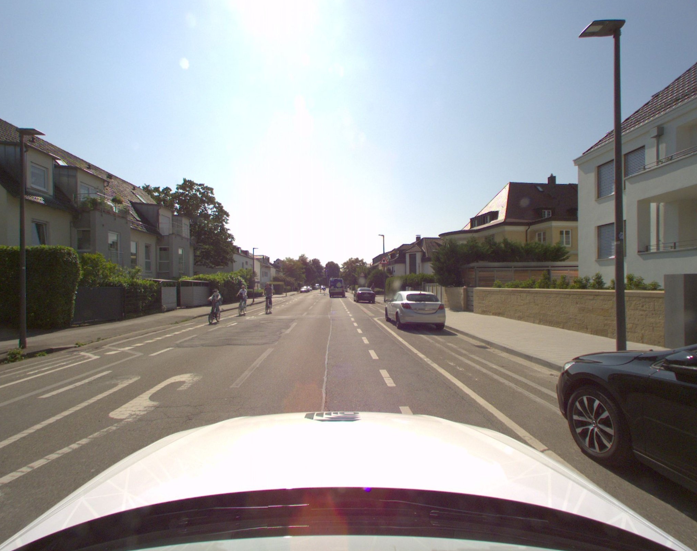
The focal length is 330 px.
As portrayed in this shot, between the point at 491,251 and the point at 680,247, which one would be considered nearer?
the point at 680,247

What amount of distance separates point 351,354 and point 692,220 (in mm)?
14902

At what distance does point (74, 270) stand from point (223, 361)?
10839 mm

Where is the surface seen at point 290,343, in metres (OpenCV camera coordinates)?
(-1.57, 1.80, 8.80)

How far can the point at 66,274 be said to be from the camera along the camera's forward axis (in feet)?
40.7

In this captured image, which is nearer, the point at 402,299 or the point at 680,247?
the point at 402,299

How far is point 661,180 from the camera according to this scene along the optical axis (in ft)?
41.7

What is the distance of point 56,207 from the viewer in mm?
17236

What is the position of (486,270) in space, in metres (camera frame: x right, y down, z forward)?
(7.73, -0.25, 19.37)

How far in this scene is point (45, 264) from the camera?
1190 centimetres

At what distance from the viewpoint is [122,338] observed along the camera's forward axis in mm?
10409

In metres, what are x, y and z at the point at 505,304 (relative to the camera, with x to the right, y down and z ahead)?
(6.64, 1.24, 14.58)

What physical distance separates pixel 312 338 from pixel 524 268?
17344 mm

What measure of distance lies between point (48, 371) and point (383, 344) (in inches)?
284

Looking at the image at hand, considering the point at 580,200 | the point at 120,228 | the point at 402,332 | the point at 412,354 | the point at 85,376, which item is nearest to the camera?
the point at 85,376

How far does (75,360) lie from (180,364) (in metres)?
2.91

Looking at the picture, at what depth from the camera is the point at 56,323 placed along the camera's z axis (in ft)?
40.1

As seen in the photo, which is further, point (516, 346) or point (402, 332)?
point (402, 332)

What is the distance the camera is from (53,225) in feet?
58.3

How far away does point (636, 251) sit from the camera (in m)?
13.7

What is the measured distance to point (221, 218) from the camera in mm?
43115

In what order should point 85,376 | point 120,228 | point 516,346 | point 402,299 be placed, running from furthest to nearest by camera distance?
point 120,228, point 402,299, point 516,346, point 85,376

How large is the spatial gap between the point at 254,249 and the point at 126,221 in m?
14.8
